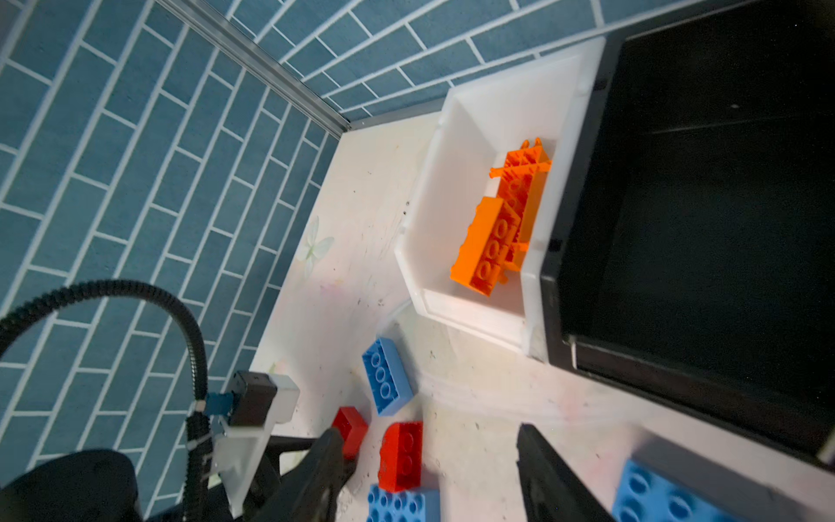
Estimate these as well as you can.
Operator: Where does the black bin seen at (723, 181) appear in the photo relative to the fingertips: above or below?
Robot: above
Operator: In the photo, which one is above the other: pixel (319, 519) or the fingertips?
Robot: the fingertips
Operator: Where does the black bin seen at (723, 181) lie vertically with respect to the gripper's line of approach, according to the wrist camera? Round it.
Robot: up 5cm
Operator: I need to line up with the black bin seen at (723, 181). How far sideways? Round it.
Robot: right 18cm
